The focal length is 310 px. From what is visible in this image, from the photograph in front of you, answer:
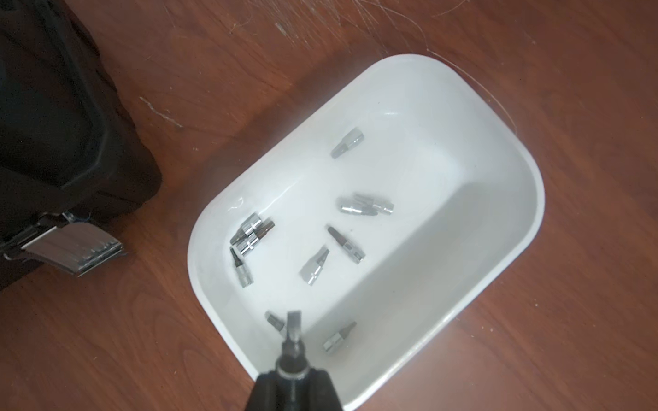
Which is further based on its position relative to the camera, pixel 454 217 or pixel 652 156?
pixel 652 156

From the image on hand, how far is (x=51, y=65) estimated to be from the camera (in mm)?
163

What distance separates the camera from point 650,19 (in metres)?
0.338

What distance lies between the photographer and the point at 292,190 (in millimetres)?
288

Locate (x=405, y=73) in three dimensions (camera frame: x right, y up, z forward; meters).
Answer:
(0.065, 0.108, 0.281)

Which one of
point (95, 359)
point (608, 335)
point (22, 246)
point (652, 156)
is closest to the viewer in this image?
point (22, 246)

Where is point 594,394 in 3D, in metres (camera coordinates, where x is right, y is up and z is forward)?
(0.222, -0.150, 0.289)

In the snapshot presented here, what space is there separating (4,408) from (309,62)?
1.347 feet

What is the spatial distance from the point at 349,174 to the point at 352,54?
0.116m

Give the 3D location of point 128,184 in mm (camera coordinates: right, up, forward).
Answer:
(-155, 15, 223)

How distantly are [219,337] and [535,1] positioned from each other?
0.430 meters

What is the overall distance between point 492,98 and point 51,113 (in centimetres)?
34.9

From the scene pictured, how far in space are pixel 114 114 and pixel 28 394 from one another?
0.838 feet

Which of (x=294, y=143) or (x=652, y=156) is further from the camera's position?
(x=652, y=156)

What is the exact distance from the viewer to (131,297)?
26.6 cm

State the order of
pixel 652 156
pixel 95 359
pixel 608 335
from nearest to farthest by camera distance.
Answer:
1. pixel 95 359
2. pixel 608 335
3. pixel 652 156

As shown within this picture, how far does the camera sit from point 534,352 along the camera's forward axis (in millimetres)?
289

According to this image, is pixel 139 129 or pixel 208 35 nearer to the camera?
pixel 139 129

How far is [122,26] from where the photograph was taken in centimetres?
30.1

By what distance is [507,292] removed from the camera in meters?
0.294

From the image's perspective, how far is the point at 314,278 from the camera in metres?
0.274

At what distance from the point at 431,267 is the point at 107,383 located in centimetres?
29.8

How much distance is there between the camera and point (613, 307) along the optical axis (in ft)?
0.985
